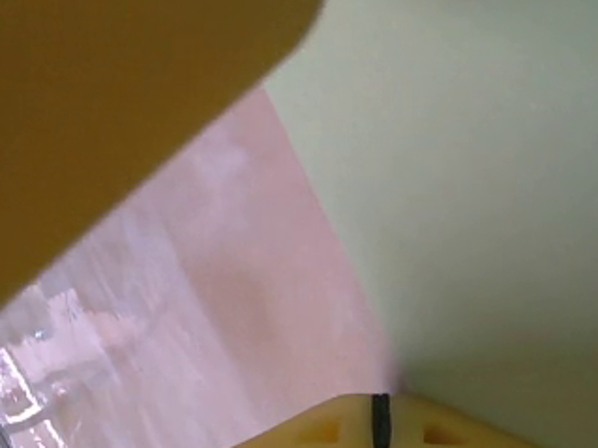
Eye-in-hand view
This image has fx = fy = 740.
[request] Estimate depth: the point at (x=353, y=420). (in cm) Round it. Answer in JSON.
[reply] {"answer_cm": 8}
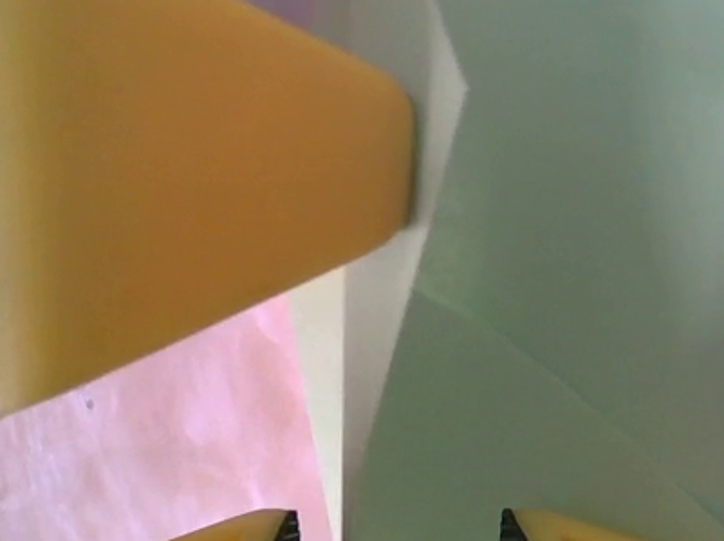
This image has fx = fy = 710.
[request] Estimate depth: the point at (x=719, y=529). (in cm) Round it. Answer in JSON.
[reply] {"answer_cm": 8}
